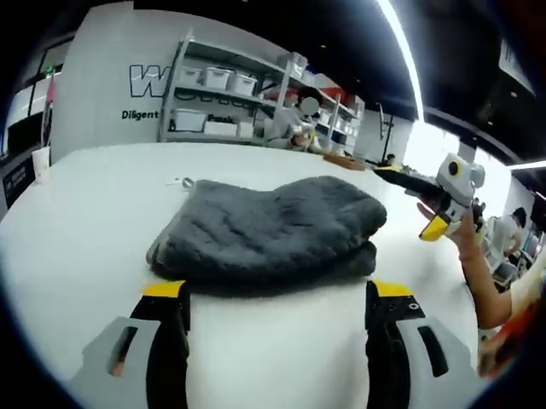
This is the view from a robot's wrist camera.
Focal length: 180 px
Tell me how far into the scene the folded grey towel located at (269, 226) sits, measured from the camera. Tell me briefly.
Approximately 20 cm.
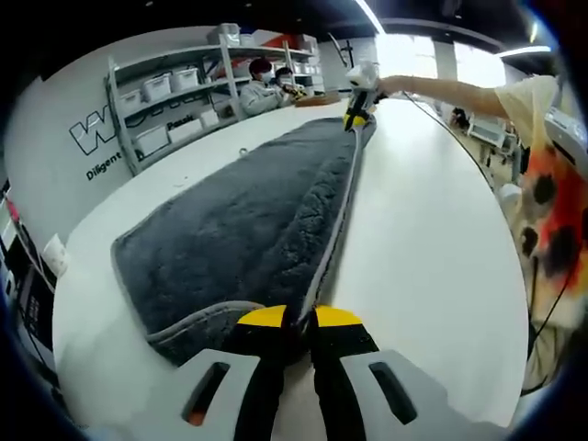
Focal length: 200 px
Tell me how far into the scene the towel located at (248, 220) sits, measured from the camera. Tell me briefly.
Approximately 20 cm.
